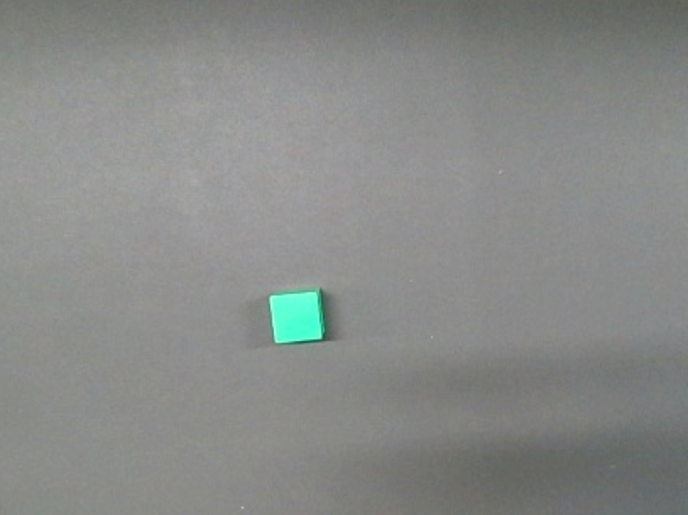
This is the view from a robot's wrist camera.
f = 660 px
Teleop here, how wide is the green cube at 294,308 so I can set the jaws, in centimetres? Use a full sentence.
A gripper closing on the green cube at 294,308 needs an opening of about 3.9 cm.

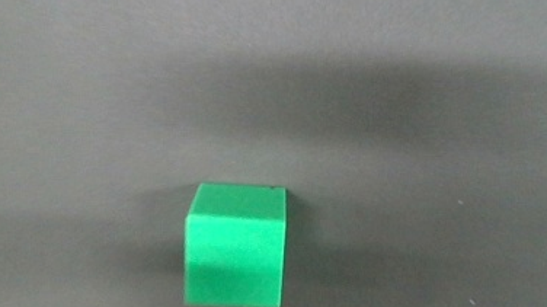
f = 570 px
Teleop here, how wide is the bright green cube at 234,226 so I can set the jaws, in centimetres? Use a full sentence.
A gripper closing on the bright green cube at 234,226 needs an opening of about 3.3 cm.

